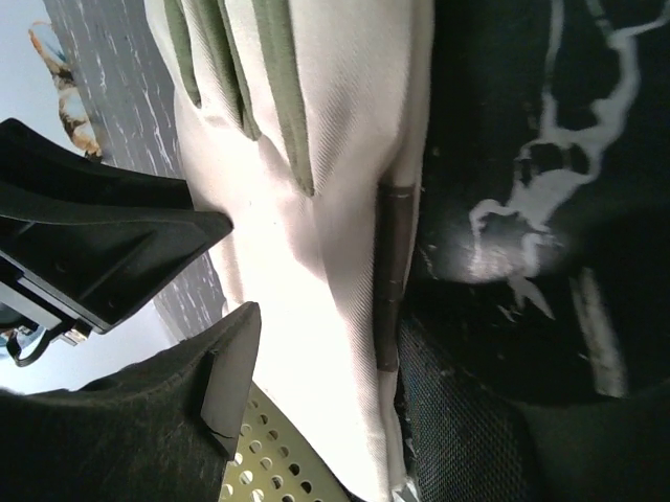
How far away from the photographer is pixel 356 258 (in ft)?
0.410

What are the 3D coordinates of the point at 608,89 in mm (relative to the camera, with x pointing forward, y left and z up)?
(73, -49, 30)

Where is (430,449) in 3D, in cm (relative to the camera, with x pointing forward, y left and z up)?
(9.6, -2.2, -4.6)

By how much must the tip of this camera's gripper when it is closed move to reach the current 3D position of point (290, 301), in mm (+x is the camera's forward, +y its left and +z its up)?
(28, 17, 0)

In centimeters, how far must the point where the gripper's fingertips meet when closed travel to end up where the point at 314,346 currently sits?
3.1

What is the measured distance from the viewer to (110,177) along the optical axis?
8.59 inches

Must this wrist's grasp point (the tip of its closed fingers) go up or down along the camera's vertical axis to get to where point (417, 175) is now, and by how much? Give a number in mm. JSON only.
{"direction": "up", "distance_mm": 41}

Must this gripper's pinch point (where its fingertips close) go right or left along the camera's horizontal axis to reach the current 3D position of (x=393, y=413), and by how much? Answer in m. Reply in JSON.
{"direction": "right", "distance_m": 0.025}

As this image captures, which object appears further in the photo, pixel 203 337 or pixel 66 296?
pixel 66 296

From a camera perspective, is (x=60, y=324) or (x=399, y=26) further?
(x=60, y=324)

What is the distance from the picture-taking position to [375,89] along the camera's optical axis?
96 millimetres

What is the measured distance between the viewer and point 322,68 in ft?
0.323

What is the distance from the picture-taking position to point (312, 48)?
0.097 metres

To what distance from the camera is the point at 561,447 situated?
1.86 inches

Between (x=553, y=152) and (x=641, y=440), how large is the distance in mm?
66

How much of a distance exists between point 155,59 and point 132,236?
0.140 m

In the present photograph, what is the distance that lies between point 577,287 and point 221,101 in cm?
12.5

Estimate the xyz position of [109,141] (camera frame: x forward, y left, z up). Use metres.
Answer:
(0.560, 0.311, 0.157)

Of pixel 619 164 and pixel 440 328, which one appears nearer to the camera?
pixel 619 164

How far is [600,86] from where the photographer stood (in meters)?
0.074

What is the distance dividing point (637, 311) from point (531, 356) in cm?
3.3

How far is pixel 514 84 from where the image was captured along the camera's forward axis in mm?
87

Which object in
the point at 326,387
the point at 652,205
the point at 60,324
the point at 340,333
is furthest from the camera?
the point at 60,324

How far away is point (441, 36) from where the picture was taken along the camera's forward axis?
96 millimetres

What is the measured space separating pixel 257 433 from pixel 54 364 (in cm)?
73.3

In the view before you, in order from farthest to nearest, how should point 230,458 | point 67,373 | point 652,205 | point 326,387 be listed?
1. point 67,373
2. point 326,387
3. point 230,458
4. point 652,205

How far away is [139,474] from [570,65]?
10.1cm
